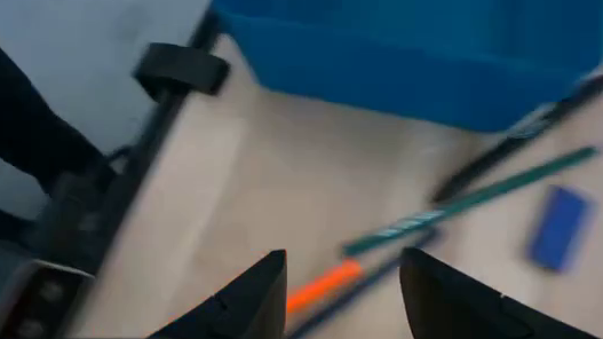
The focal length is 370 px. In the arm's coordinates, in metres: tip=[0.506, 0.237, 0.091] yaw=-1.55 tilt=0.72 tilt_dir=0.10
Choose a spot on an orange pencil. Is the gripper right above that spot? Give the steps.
Orange pencil: at (323, 286)
Going straight down, the gripper lands at: (340, 297)
Offset right in the image: about -0.009 m
Offset up in the image: about 0.005 m
Image right, in the arm's axes = (cos(yaw), sin(yaw)) = (cos(-1.55), sin(-1.55)) = (0.021, -1.000)
Image up, in the arm's axes = (-sin(yaw), cos(yaw)) = (1.000, 0.021)
Move = offset right * image right + offset up * image up = -0.009 * (0.021, -1.000) + 0.005 * (1.000, 0.021) = (0.005, 0.009) m
New position = tip + move = (0.506, 0.237) + (0.005, 0.009) = (0.511, 0.246) m
Distance to move = sqrt(0.005^2 + 0.009^2) = 0.010 m
Lined up (within 0.02 m)? 0.010 < 0.02, so yes
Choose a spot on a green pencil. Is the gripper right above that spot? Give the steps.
Green pencil: at (477, 198)
Going straight down, the gripper lands at: (340, 297)
Offset right in the image: about 0.078 m
Offset up in the image: about 0.053 m
Image right, in the arm's axes = (cos(yaw), sin(yaw)) = (cos(-1.55), sin(-1.55)) = (0.021, -1.000)
Image up, in the arm's axes = (-sin(yaw), cos(yaw)) = (1.000, 0.021)
Move = offset right * image right + offset up * image up = 0.078 * (0.021, -1.000) + 0.053 * (1.000, 0.021) = (0.055, -0.077) m
New position = tip + move = (0.506, 0.237) + (0.055, -0.077) = (0.561, 0.160) m
Distance to move = sqrt(0.055^2 + (-0.077)^2) = 0.095 m
Lined up (within 0.02 m)? 0.095 >= 0.02, so no
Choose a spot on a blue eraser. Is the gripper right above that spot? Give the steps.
Blue eraser: at (558, 226)
Going straight down, the gripper lands at: (340, 297)
Offset right in the image: about 0.118 m
Offset up in the image: about 0.036 m
Image right, in the arm's axes = (cos(yaw), sin(yaw)) = (cos(-1.55), sin(-1.55)) = (0.021, -1.000)
Image up, in the arm's axes = (-sin(yaw), cos(yaw)) = (1.000, 0.021)
Move = offset right * image right + offset up * image up = 0.118 * (0.021, -1.000) + 0.036 * (1.000, 0.021) = (0.038, -0.117) m
New position = tip + move = (0.506, 0.237) + (0.038, -0.117) = (0.544, 0.120) m
Distance to move = sqrt(0.038^2 + (-0.117)^2) = 0.123 m
Lined up (within 0.02 m)? 0.123 >= 0.02, so no
